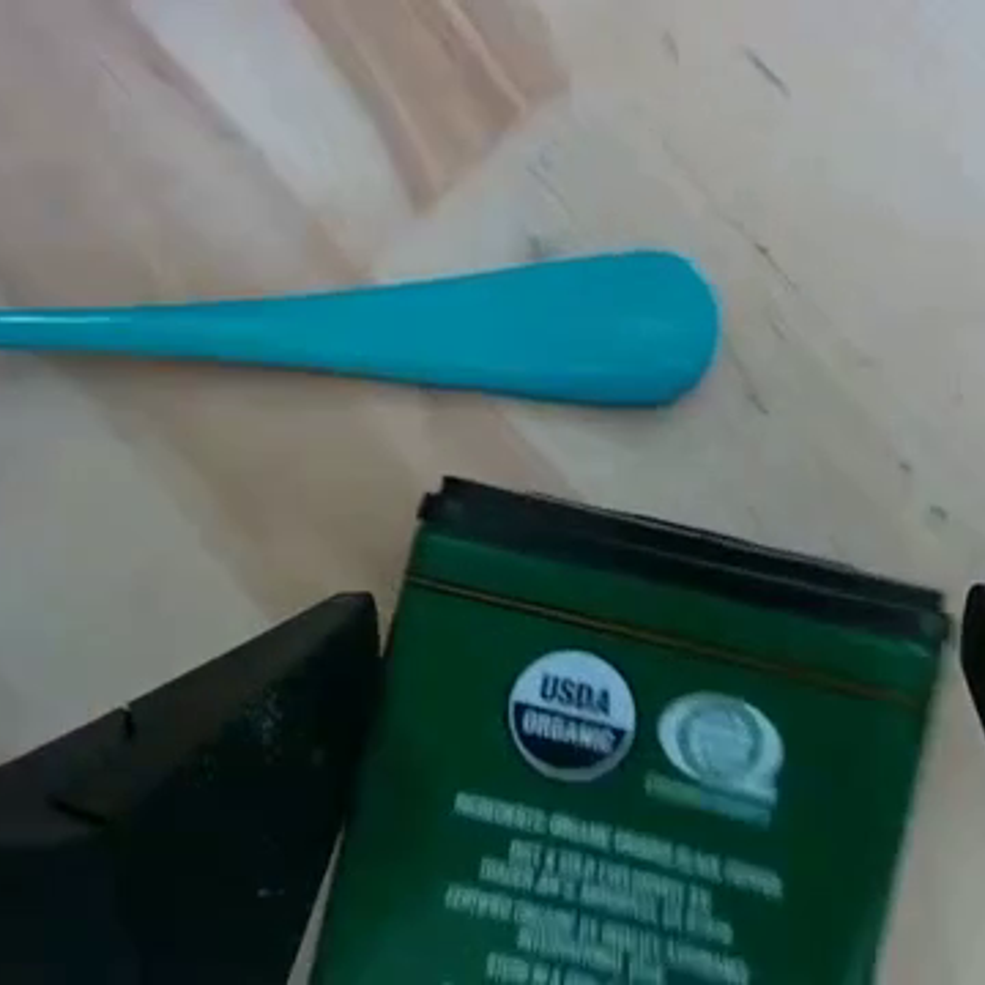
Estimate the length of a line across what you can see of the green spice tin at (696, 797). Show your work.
True size ≈ 5.6 cm
Edge pixels: (375, 729), (900, 841)
Size in pixels = √((900 - 375)² + (841 - 729)²) = 537 px
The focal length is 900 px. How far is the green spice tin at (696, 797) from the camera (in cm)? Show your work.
Distance from the camera = focal length × true size / size in pixels = 900 × 5.6 / 537 = 9.4 cm
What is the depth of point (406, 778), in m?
0.09
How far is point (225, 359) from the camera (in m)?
0.12
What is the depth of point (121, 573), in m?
0.13
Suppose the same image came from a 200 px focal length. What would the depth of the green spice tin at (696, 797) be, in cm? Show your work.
Distance from the camera = focal length × true size / size in pixels = 200 × 5.6 / 537 = 2.1 cm
